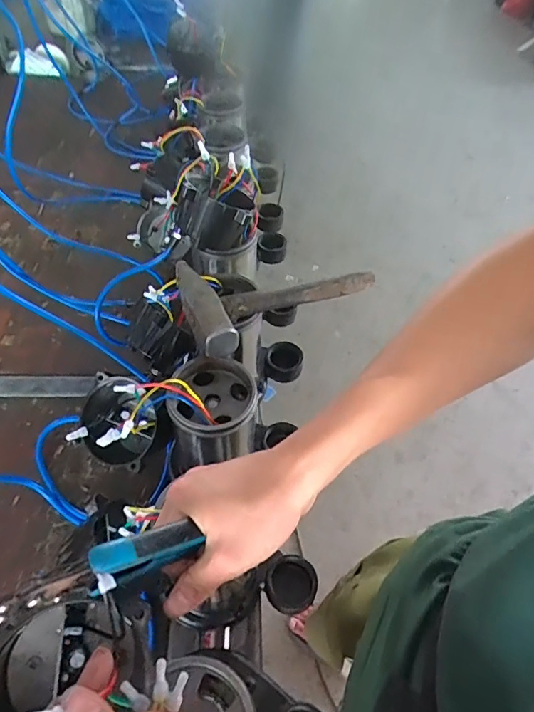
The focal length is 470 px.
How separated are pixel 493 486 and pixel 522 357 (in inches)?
54.90

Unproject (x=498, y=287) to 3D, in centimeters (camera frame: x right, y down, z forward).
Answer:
(15.4, -4.6, 30.9)

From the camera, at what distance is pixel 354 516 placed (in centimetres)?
153.3

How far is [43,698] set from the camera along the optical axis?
311 millimetres

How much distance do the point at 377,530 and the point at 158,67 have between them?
1572 mm

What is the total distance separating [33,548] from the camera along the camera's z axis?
0.55m

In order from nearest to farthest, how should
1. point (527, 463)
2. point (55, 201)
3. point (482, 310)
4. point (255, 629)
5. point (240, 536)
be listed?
1. point (240, 536)
2. point (482, 310)
3. point (255, 629)
4. point (55, 201)
5. point (527, 463)

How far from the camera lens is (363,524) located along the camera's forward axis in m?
1.53

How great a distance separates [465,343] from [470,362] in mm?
15

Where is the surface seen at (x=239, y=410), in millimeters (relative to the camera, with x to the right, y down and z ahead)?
(-28, 56, 481)

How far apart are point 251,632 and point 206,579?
25.9cm

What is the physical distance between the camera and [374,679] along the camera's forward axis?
0.33 meters

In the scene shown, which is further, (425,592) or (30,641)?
(425,592)

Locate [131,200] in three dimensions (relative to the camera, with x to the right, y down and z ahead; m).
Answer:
(-0.289, -0.332, 0.993)

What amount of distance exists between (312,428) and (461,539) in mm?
200

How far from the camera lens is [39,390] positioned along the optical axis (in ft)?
2.25

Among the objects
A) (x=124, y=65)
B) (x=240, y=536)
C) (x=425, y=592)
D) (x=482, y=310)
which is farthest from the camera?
(x=124, y=65)

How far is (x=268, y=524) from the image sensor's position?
29.3 centimetres

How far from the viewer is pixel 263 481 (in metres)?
0.30

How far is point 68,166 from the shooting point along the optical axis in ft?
3.51

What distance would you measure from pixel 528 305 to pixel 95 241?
2.718 feet

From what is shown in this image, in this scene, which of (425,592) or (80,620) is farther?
(425,592)

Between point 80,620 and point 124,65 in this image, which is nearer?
point 80,620
